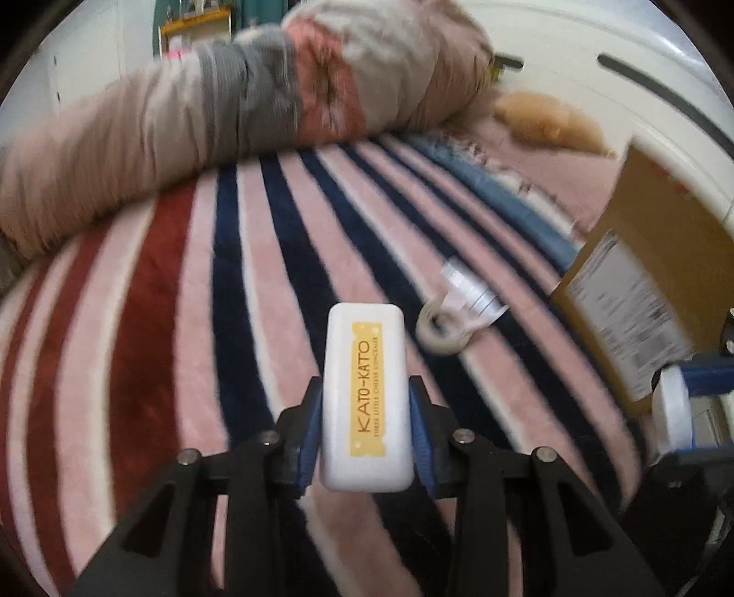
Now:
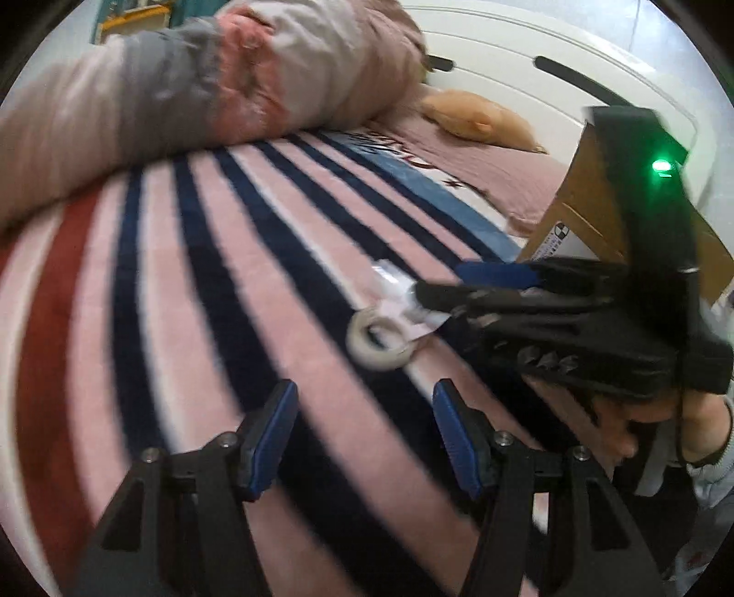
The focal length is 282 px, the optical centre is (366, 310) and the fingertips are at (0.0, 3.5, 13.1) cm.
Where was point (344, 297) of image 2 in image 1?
[417, 292]
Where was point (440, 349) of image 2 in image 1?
[494, 339]
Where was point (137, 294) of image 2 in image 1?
[236, 278]
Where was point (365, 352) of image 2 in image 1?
[429, 339]
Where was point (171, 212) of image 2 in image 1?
[263, 209]
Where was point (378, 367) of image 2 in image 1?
[439, 352]
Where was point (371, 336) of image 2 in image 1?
[435, 325]
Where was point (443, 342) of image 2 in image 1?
[498, 333]
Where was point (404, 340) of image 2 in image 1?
[462, 330]
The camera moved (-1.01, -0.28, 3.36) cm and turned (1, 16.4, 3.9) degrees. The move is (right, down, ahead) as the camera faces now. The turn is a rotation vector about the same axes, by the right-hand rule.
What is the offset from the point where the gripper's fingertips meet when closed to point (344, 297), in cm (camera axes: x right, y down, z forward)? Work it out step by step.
Same point in image 1: (417, 292)
Lens distortion: small
With the camera's turn undone = (417, 292) rotated by (-1, -16.4, -3.9) degrees = (335, 296)
Shift in x = 335 - 344 = -9 px, too small to triangulate
Depth: about 19.5 cm
Right of the camera = (x - centre x) * depth / focal length = (344 - 366) * 19.5 / 282 = -1.5 cm
Down from the camera = (y - centre y) * depth / focal length = (297 - 310) * 19.5 / 282 = -0.9 cm
From the fingertips = (right, down, depth) - fingertips = (-1.5, -0.9, 19.5) - (0.0, 3.5, 13.1) = (-1.5, -4.4, 6.4) cm
If I closed now, would that point be between the fingertips? no
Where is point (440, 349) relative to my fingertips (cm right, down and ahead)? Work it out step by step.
Same point in image 1: (494, 339)
Lens distortion: too large to triangulate
Depth: about 18.5 cm
Right of the camera: about 5.0 cm
Down from the camera: about 2.6 cm
From the fingertips = (right, down, depth) - fingertips = (5.0, 2.6, 18.5) - (0.0, 3.5, 13.1) = (5.0, -0.9, 5.4) cm
If I closed now, would that point be between the fingertips? no
